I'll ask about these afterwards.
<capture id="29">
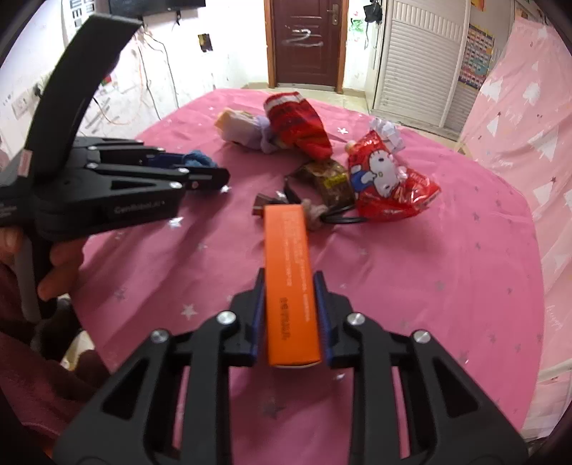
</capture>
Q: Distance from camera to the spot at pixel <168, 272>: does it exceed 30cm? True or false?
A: False
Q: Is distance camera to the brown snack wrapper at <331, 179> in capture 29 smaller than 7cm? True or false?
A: False
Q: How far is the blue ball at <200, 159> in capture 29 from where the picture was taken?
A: Approximately 17.0cm
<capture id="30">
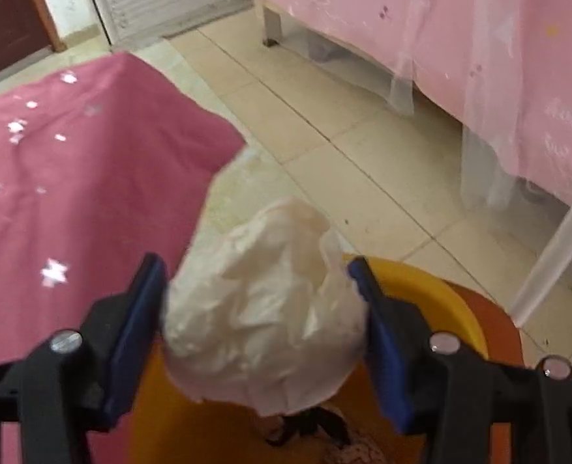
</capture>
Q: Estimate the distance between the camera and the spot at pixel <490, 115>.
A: Approximately 82.9cm
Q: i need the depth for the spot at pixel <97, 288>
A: Approximately 16.5cm
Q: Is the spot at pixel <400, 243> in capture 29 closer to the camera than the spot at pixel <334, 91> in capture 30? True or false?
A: True
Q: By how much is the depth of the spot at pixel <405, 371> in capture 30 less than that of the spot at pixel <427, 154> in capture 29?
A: 14.5cm
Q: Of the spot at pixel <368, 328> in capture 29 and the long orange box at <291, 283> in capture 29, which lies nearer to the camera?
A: The spot at pixel <368, 328> in capture 29
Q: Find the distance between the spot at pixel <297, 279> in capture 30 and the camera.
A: Approximately 8.9cm
